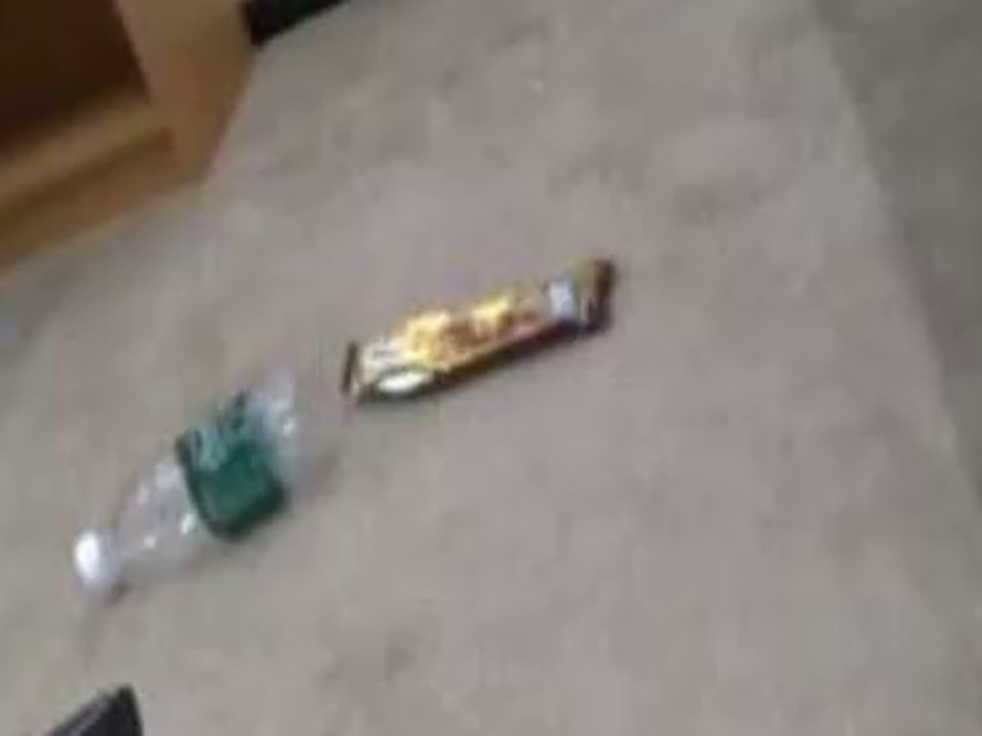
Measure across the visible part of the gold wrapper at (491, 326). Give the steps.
Physical size ≈ 20.3 cm
Edges: (344, 382), (614, 280)
Apparent size = √((614 - 344)² + (382 - 280)²) = 289 px
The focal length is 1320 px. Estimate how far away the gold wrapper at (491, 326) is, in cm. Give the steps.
Distance = focal length · physical size / apparent size = 1320 · 20.3 / 289 = 92.7 cm
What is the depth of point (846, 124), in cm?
96.3
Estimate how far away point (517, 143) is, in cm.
116.6
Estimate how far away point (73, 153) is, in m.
1.44
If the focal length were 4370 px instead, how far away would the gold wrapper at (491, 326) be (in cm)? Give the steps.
Distance = focal length · physical size / apparent size = 4370 · 20.3 / 289 = 307.0 cm
